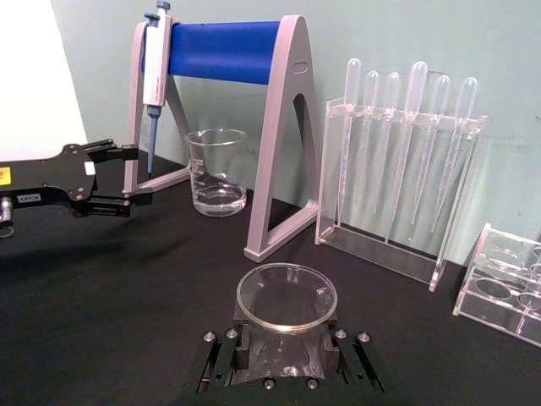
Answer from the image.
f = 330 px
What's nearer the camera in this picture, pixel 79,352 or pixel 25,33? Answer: That would be pixel 79,352.
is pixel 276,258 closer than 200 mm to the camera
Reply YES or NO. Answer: NO
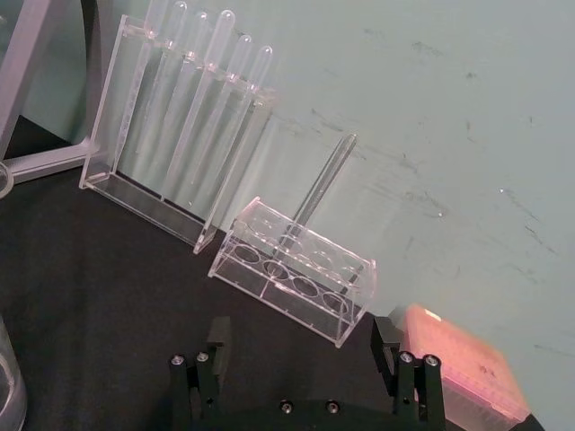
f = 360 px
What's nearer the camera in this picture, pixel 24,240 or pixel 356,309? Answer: That would be pixel 24,240.
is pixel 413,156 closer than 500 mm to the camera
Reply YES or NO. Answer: YES
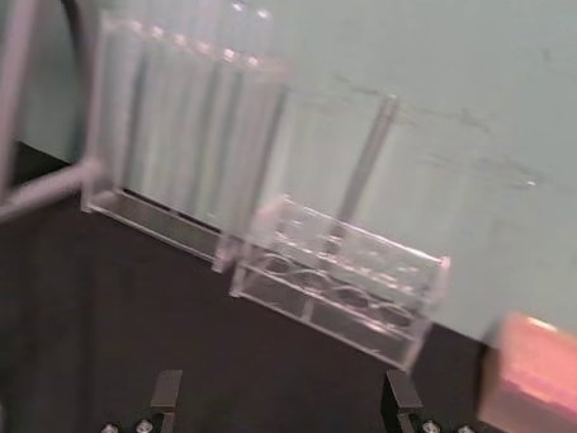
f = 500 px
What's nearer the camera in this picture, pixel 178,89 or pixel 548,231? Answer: That would be pixel 548,231.
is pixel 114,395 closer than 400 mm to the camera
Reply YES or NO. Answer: YES
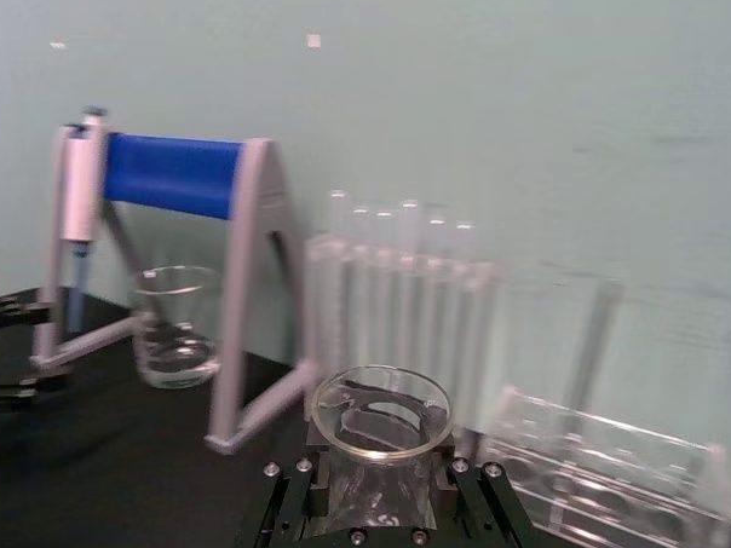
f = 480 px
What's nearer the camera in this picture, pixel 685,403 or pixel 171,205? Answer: That would be pixel 685,403.
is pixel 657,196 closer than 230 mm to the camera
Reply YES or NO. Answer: NO
